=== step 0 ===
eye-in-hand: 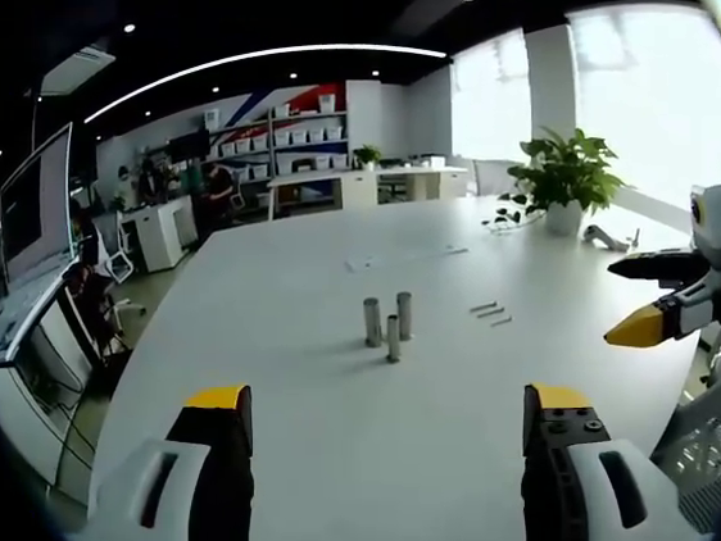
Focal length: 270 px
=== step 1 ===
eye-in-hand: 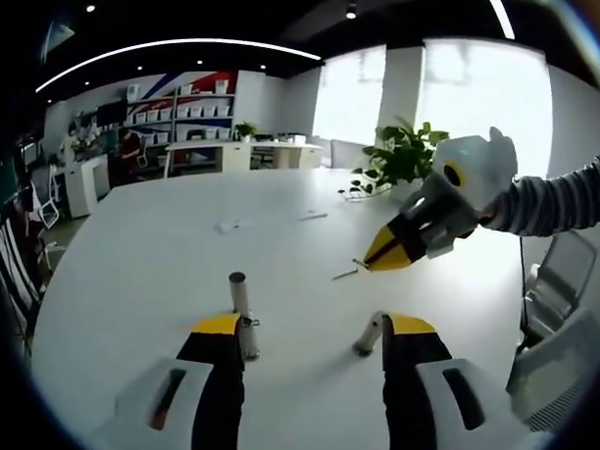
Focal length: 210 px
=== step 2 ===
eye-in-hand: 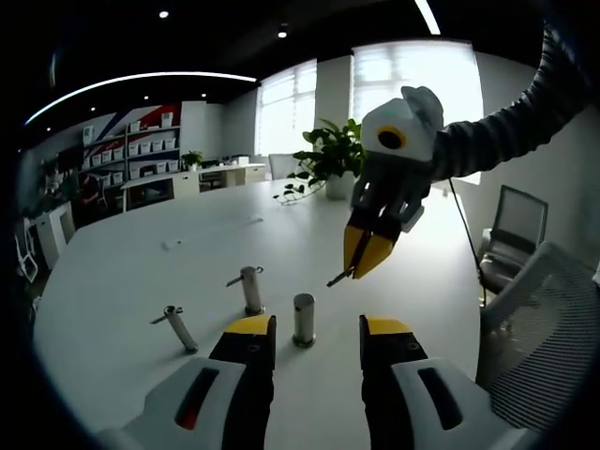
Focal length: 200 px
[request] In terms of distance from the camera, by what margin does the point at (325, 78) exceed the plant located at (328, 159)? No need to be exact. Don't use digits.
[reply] one thousand six hundred ninety millimetres
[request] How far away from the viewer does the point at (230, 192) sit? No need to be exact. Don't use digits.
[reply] nine hundred forty-nine millimetres
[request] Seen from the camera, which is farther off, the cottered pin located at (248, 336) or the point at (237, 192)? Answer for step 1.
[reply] the point at (237, 192)
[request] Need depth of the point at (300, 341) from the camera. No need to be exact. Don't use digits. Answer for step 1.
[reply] two hundred twenty millimetres
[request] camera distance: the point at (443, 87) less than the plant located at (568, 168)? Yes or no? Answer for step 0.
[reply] no
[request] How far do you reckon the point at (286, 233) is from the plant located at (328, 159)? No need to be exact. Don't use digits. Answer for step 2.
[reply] four hundred thirty-nine millimetres
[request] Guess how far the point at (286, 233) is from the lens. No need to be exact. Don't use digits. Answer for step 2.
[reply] four hundred eighty-one millimetres
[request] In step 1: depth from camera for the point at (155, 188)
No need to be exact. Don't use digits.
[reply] six hundred seventy-five millimetres
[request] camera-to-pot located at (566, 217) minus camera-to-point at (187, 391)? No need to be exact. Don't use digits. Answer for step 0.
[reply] four hundred two millimetres
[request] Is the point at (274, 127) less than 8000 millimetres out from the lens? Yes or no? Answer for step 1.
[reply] yes
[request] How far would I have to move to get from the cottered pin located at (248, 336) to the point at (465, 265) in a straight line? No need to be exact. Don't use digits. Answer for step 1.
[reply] five hundred sixteen millimetres
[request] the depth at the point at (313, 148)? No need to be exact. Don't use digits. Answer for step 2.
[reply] eight hundred seventy-six millimetres
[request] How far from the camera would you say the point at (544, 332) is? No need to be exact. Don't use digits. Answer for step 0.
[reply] three hundred twenty-two millimetres
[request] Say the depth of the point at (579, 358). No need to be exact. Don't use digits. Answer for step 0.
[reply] two hundred sixty millimetres
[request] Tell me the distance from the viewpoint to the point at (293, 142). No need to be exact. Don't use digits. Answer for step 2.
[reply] three thousand three hundred ninety-seven millimetres
